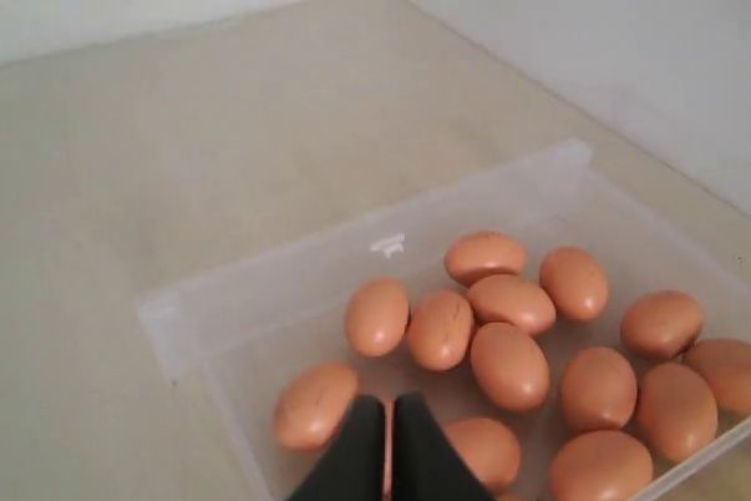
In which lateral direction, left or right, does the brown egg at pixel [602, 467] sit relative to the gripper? Right!
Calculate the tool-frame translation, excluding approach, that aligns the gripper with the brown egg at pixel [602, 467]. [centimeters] It's 10.6 centimeters to the right and 12.9 centimeters down in the gripper's frame.
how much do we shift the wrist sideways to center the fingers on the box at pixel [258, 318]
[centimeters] Approximately 9.1 centimeters to the left.
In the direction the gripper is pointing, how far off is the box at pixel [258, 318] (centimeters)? 28.4 centimeters from the fingertips.
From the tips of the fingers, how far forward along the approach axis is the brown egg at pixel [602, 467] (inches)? About 6.1 inches.
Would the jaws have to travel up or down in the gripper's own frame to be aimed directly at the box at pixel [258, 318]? In gripper coordinates, pointing straight at the box at pixel [258, 318] requires the gripper to move down.
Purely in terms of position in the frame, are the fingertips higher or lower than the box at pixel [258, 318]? In the frame, the fingertips appear lower than the box at pixel [258, 318].
